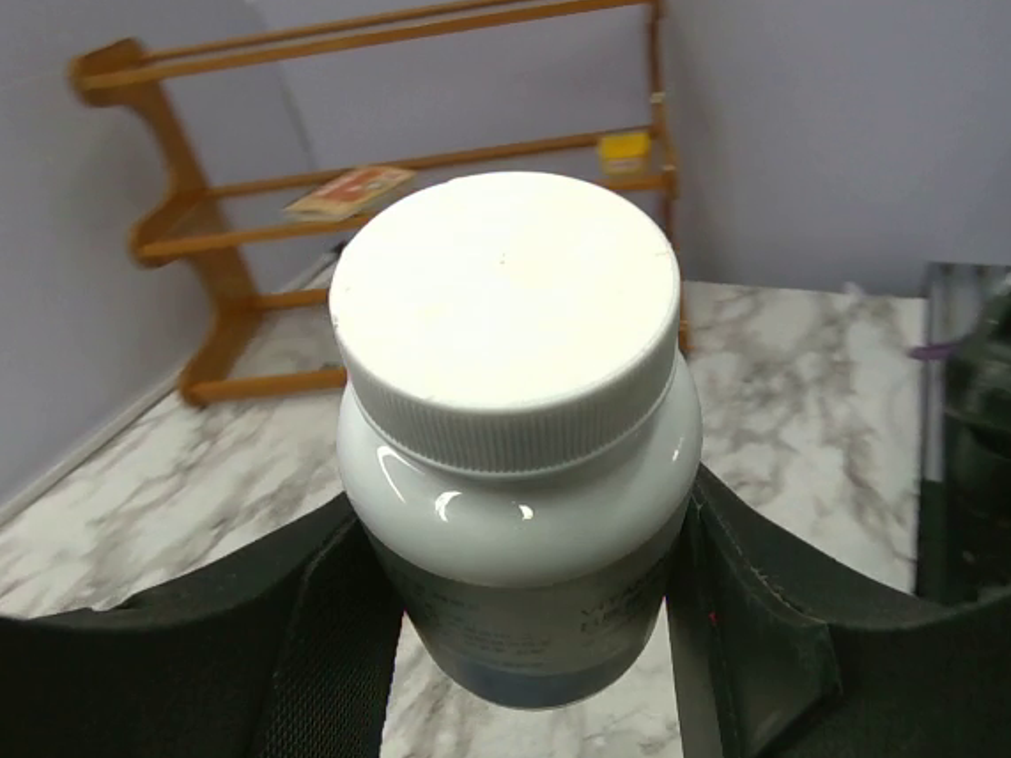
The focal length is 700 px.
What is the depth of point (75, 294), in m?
0.649
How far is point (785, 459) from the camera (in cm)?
52.2
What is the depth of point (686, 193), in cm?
73.7
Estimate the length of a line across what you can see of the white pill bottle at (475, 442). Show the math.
Physical size ≈ 4.8 cm
Opposite edges: (338, 450), (700, 429)
Apparent size = √((700 − 338)² + (450 − 429)²) = 363 px
